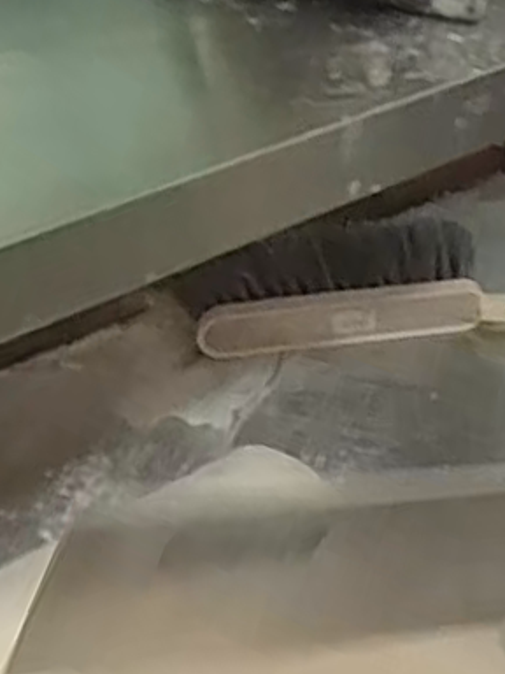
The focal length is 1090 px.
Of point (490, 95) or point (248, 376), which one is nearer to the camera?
point (490, 95)

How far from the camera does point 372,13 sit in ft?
1.689

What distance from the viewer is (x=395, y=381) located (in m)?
0.749

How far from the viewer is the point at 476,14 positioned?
0.500m

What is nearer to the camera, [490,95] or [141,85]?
[490,95]

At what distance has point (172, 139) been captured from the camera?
0.673 meters

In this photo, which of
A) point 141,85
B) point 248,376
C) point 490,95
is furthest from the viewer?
point 248,376

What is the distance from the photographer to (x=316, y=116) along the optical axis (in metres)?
0.444

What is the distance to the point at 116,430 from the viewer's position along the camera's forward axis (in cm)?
71.8

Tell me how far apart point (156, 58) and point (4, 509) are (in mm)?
283

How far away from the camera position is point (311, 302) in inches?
29.75

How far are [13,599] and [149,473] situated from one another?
0.523 ft

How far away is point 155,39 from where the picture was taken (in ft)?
2.034

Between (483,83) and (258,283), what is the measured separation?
0.315 m

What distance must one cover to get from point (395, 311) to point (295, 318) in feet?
0.236

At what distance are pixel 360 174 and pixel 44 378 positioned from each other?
0.363 m

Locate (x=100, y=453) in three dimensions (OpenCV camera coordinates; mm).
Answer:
(-96, 74, 705)

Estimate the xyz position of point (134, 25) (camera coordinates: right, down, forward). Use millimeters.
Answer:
(-67, -176, 616)

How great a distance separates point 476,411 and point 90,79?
0.337m

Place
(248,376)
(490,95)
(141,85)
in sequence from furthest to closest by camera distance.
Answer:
(248,376)
(141,85)
(490,95)

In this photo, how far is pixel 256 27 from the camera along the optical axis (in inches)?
20.43

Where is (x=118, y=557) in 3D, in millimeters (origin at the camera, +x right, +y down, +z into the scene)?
(-30, 50, 250)
